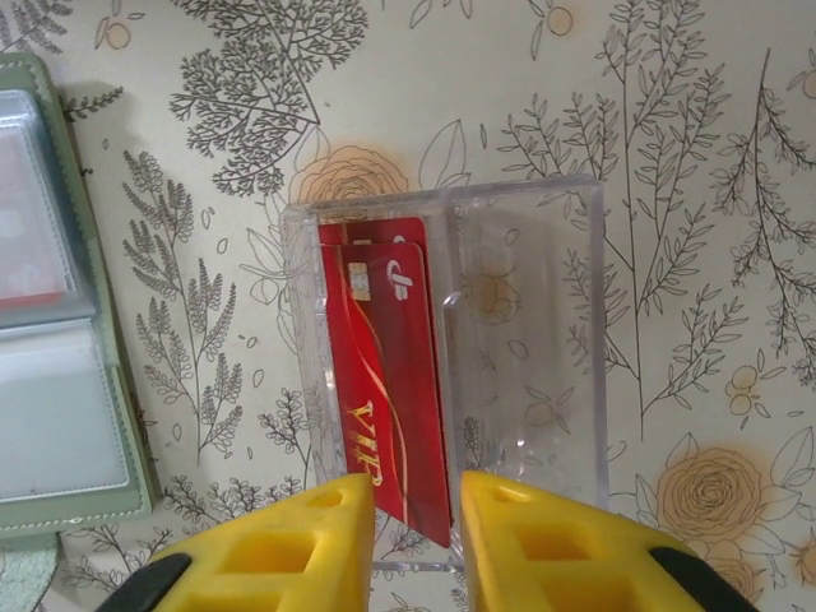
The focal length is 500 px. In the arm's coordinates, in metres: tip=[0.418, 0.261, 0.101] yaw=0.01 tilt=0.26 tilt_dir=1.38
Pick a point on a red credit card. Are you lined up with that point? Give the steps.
Red credit card: at (380, 332)
Spot straight below the gripper: (407, 408)
Error right in the picture ≈ -0.007 m
Error up in the picture ≈ 0.019 m
Picture right, in the arm's axes = (cos(yaw), sin(yaw)) = (cos(0.01), sin(0.01)) = (1.000, 0.010)
Picture up, in the arm's axes = (-sin(yaw), cos(yaw)) = (-0.010, 1.000)
Move = error right × picture right + error up × picture up = -0.007 × (1.000, 0.010) + 0.019 × (-0.010, 1.000) = (-0.007, 0.019) m
Target = tip + move = (0.418, 0.261) + (-0.007, 0.019) = (0.411, 0.280) m
Length of the move = √((-0.007)² + 0.019²) = 0.02025 m
Lined up (within 0.02 m)? 0.02025 ≥ 0.02, so no
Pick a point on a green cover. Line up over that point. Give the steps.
Green cover: at (60, 513)
Spot straight below the gripper: (407, 408)
Error right in the picture ≈ -0.125 m
Error up in the picture ≈ -0.052 m
Picture right, in the arm's axes = (cos(yaw), sin(yaw)) = (cos(0.01), sin(0.01)) = (1.000, 0.010)
Picture up, in the arm's axes = (-sin(yaw), cos(yaw)) = (-0.010, 1.000)
Move = error right × picture right + error up × picture up = -0.125 × (1.000, 0.010) + (-0.052) × (-0.010, 1.000) = (-0.124, -0.053) m
Target = tip + move = (0.418, 0.261) + (-0.124, -0.053) = (0.294, 0.208) m
Length of the move = √((-0.124)² + (-0.053)²) = 0.135 m
Lined up before moving (within 0.02 m)? 0.135 ≥ 0.02, so no
